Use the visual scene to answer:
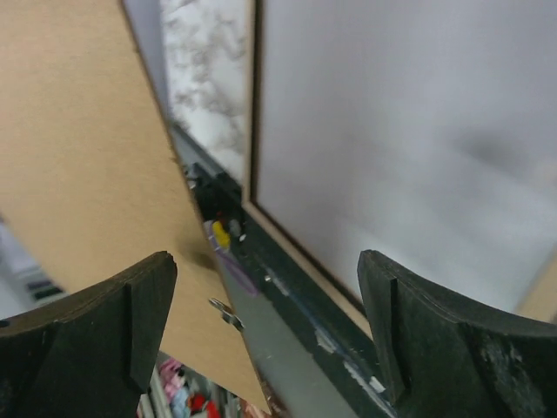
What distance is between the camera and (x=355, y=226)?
312mm

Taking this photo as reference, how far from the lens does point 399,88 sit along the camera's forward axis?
0.236 metres

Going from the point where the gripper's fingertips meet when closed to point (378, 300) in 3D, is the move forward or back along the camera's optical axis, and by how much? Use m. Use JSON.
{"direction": "back", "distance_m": 0.033}

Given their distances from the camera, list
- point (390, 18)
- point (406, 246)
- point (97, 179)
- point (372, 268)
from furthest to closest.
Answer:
point (406, 246) → point (390, 18) → point (97, 179) → point (372, 268)

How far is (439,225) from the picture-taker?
0.237 meters

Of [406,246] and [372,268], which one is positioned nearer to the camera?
[372,268]

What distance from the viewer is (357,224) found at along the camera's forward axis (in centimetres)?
30.9

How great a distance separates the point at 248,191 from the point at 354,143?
191 millimetres

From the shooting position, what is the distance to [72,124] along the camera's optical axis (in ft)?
0.441

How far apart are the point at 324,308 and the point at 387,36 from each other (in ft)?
0.942

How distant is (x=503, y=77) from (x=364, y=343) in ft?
0.884

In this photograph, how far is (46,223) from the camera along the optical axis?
25.0 centimetres

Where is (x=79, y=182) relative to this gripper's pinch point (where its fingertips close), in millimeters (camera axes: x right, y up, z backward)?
(-94, 34, -19)

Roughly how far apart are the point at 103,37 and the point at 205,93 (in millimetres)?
464

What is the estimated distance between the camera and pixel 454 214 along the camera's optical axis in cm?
22.5

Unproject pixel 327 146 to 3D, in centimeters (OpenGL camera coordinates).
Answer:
(4.3, 5.9, -31.6)

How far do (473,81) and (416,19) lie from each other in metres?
0.056

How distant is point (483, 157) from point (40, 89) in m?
0.224

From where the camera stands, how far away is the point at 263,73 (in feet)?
1.215

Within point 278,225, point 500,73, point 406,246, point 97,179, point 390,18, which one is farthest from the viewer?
point 278,225

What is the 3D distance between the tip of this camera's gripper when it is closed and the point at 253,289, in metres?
0.425

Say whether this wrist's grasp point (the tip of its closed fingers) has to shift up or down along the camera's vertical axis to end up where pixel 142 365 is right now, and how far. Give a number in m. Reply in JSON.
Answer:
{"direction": "down", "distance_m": 0.029}

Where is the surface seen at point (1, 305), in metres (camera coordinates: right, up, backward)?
(-0.384, -0.129, -0.463)

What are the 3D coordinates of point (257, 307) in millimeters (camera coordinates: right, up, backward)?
(-40, -162, -572)

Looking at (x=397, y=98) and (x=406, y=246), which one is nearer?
(x=397, y=98)

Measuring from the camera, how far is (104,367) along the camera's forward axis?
0.084m

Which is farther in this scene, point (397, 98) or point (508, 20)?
point (397, 98)
